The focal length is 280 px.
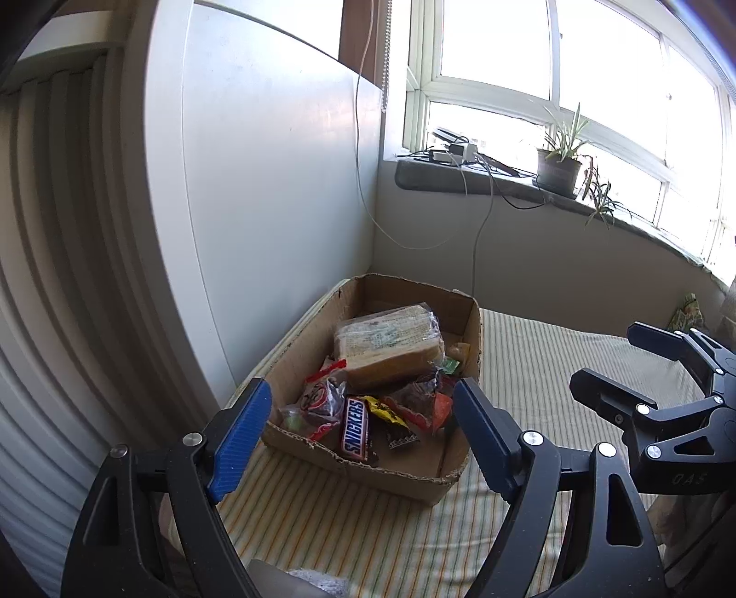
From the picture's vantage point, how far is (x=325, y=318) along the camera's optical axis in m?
0.323

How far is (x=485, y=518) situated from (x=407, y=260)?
709 millimetres

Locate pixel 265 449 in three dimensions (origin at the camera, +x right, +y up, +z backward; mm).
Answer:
(-88, -130, -223)

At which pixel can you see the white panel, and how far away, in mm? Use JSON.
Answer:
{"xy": [276, 206], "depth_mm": 314}

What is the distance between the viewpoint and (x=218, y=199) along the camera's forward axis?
218 millimetres

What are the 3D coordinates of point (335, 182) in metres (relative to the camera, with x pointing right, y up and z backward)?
(-0.048, 0.218, -0.464)

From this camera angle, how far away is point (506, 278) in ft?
2.406

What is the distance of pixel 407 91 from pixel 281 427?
1.460m

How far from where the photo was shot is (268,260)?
0.329 metres

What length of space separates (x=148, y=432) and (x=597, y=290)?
110.9 centimetres

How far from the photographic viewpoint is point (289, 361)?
25.8 centimetres

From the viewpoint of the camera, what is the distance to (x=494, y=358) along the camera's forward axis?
34.7 cm

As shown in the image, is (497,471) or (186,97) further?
(186,97)

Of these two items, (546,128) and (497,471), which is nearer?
(497,471)

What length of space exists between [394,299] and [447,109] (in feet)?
4.303

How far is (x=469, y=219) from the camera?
2.269 feet

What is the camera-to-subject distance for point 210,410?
0.269 m

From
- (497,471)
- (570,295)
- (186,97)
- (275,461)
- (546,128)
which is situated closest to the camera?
(497,471)
